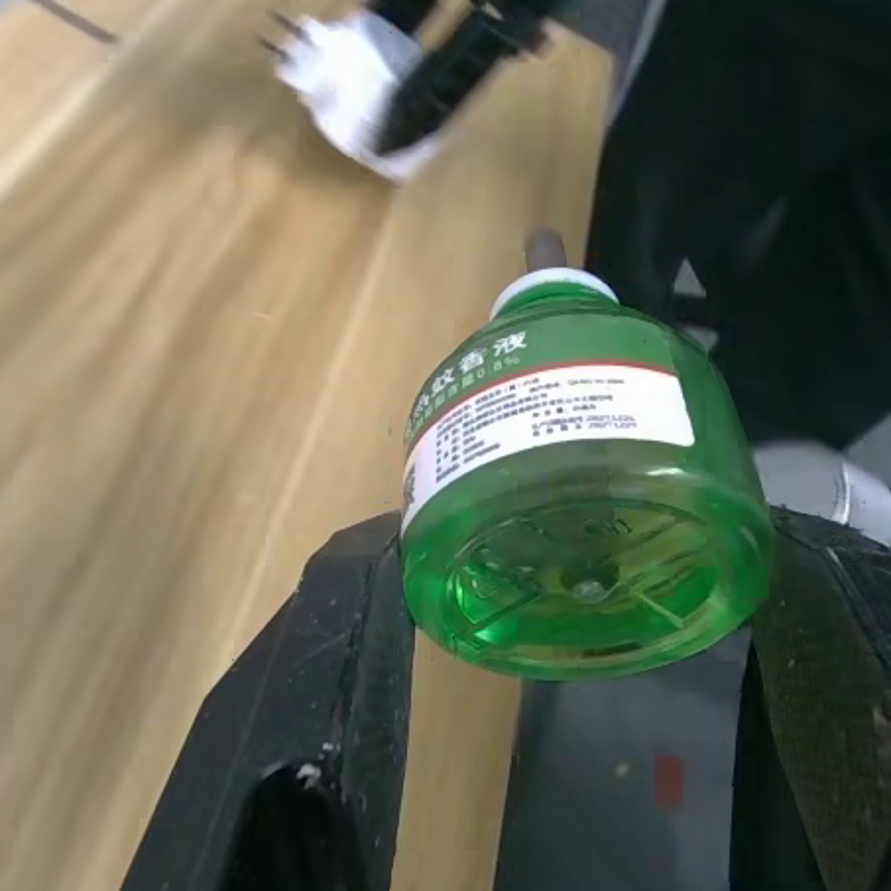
(1) Estimate the green bottle's real width, not how big it looks in the image. Use millimetres.
Solution: approx. 38 millimetres
(2) How long is the green bottle please? Use millimetres.
Solution: approx. 56 millimetres
(3) Quick one: depth of the green bottle? Use millimetres.
Solution: approx. 81 millimetres
